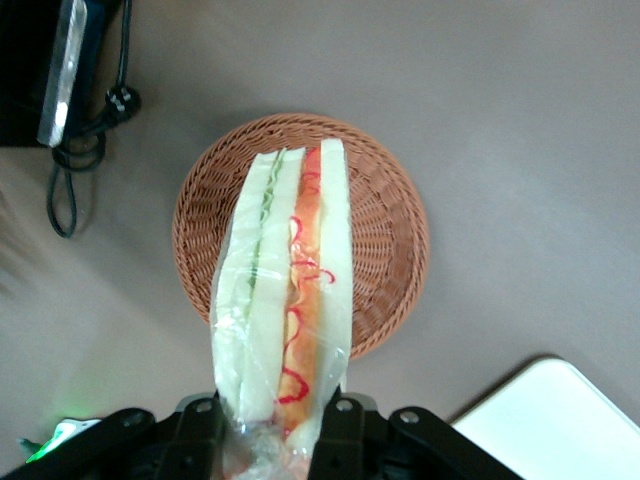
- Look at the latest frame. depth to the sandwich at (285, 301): 121 millimetres
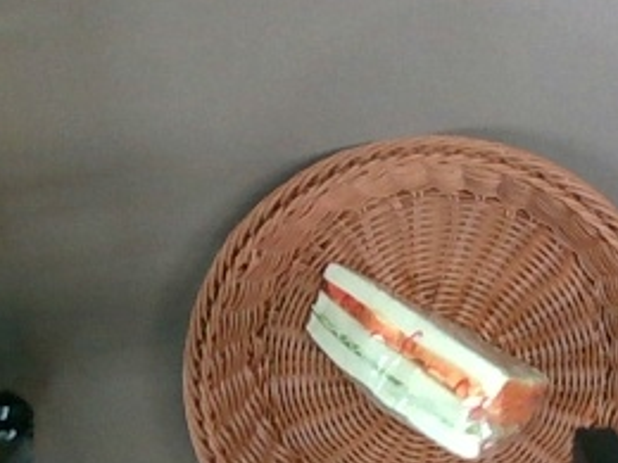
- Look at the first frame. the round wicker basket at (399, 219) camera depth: 442 millimetres
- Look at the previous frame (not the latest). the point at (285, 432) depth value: 112 millimetres
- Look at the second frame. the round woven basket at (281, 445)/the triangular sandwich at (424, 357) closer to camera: the triangular sandwich
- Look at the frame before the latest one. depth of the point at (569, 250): 442 millimetres
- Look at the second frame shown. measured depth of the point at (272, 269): 575 millimetres
